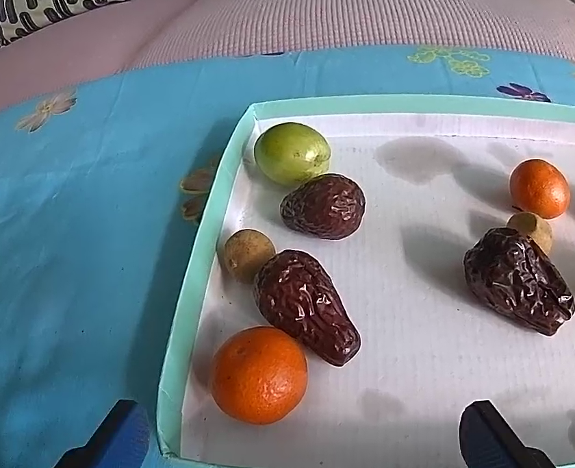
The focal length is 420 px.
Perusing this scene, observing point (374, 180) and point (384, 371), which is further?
point (374, 180)

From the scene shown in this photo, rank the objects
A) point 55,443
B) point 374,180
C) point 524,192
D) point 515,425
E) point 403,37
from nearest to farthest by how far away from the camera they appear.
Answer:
point 515,425 → point 55,443 → point 524,192 → point 374,180 → point 403,37

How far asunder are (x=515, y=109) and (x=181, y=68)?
0.32 meters

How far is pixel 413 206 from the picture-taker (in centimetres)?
22.9

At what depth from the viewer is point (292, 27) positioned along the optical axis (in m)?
0.46

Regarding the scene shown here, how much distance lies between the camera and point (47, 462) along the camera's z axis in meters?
0.16

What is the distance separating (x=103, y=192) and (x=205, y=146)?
0.275 feet

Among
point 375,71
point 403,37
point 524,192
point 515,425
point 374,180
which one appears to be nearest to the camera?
point 515,425

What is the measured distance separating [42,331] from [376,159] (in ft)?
0.76

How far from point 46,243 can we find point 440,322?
10.22 inches

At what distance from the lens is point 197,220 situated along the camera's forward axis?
253 millimetres

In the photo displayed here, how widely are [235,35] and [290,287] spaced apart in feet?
1.35

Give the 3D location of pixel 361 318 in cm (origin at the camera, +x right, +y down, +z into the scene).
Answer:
(3.4, 3.8, 18.6)

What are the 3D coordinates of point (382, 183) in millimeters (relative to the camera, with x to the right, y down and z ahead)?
(57, -31, 246)

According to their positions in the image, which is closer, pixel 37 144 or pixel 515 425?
pixel 515 425

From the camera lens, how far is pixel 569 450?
0.13 metres

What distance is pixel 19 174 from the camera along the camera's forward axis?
340mm

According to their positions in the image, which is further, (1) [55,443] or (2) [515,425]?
(1) [55,443]

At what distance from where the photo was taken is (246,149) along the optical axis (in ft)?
0.88

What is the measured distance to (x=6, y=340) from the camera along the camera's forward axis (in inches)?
8.30

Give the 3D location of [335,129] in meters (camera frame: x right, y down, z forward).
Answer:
(0.033, -0.073, 0.282)

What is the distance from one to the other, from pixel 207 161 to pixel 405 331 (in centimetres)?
18.5

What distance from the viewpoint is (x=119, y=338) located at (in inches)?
7.94
